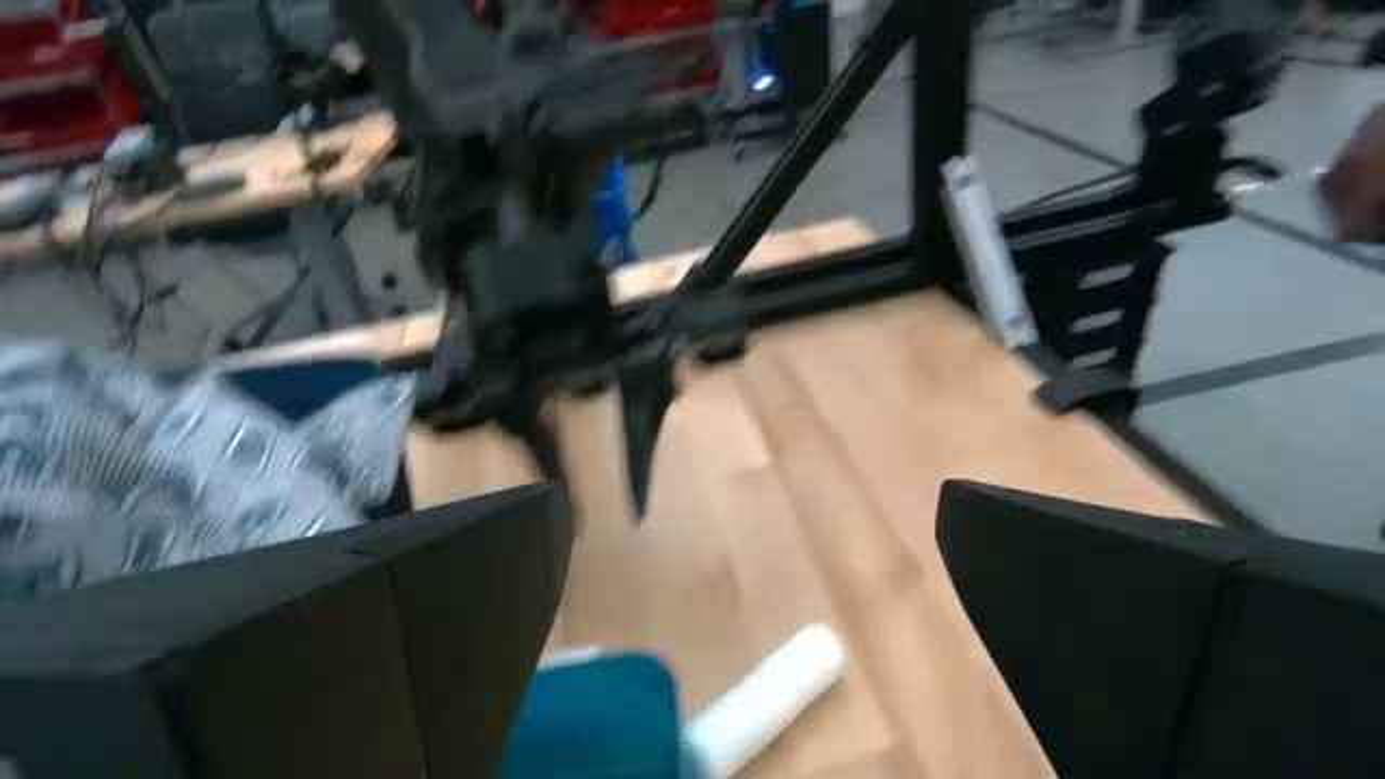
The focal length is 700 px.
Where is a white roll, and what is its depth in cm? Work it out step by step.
Position in the image: (728, 734)
Edge pixels: (747, 677), (787, 725)
Size in pixels = √((787 − 747)² + (725 − 677)²) = 62 px
Physical size ≈ 2.5 cm
Depth = focal length × physical size / size in pixels = 700 × 2.5 / 62 = 28.2 cm
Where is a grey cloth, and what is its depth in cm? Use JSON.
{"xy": [161, 474], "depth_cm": 19.7}
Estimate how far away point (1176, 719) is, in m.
0.067
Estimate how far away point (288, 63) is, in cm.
192.7
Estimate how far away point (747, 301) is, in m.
0.593
